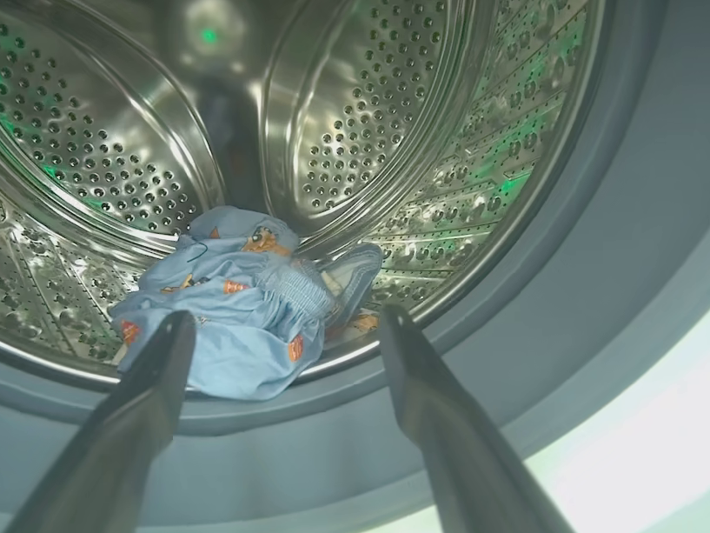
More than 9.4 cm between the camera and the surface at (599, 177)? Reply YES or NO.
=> YES
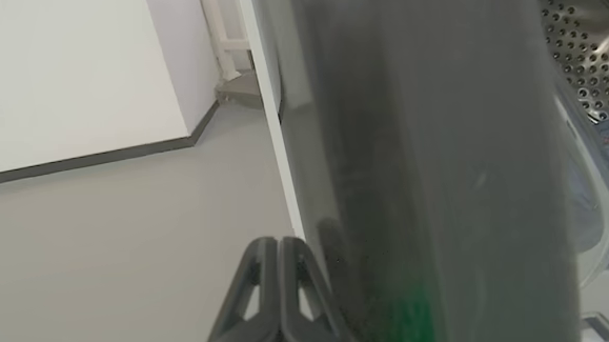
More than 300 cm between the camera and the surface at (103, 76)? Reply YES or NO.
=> NO
